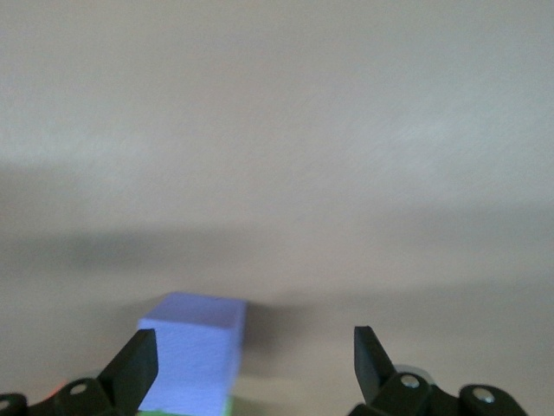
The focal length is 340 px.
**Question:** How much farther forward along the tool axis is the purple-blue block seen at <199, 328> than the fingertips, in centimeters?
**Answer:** Approximately 3.9 centimeters

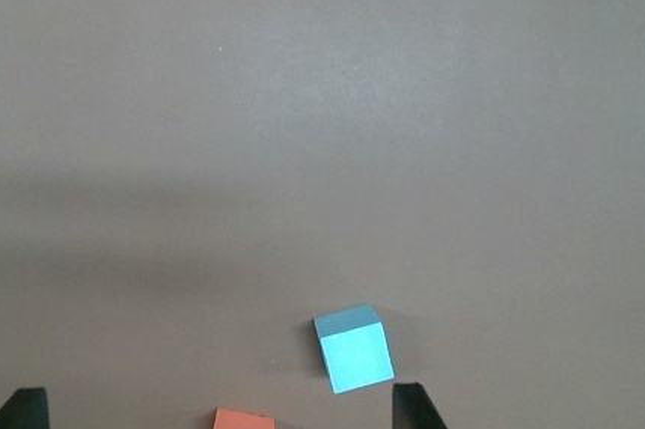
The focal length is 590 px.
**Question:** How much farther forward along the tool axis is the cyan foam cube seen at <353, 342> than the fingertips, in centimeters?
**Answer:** Approximately 37.8 centimeters

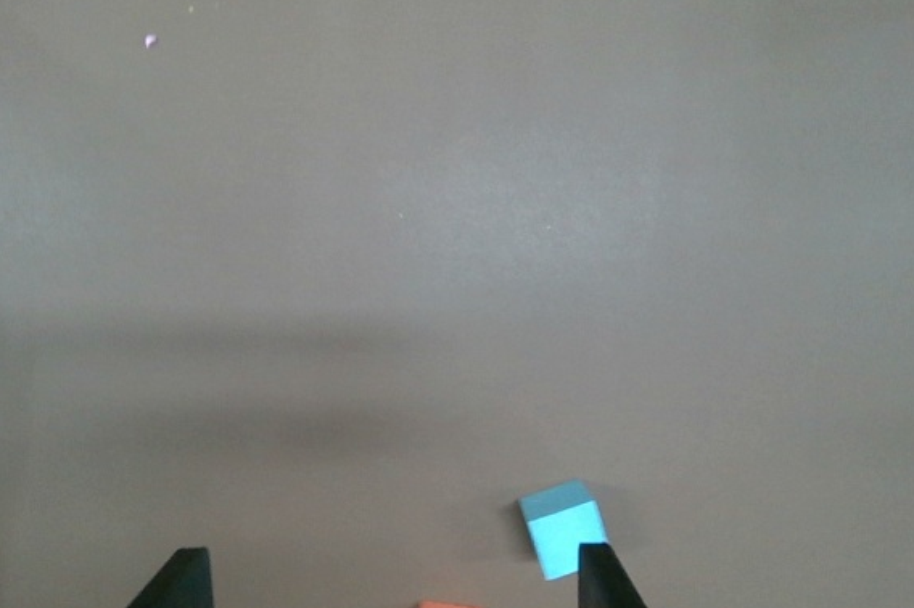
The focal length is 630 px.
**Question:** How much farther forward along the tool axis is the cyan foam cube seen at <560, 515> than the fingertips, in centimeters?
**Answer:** Approximately 37.0 centimeters

